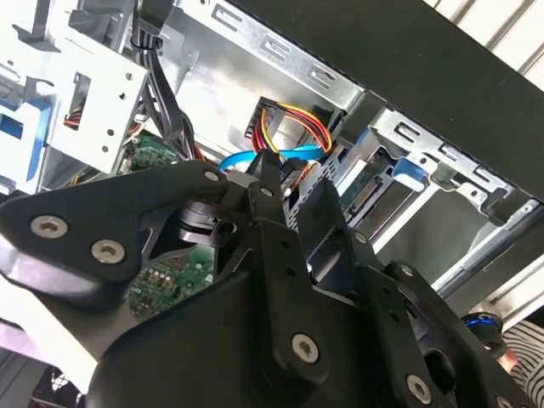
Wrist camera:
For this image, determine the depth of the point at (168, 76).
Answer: Somewhere near 0.248 m.
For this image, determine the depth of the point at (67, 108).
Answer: Somewhere near 0.158 m.
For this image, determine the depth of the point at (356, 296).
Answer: Somewhere near 0.095 m.
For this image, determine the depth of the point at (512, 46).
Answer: Somewhere near 0.284 m.
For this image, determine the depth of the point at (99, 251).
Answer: Somewhere near 0.066 m.
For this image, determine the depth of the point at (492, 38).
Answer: Somewhere near 0.282 m.
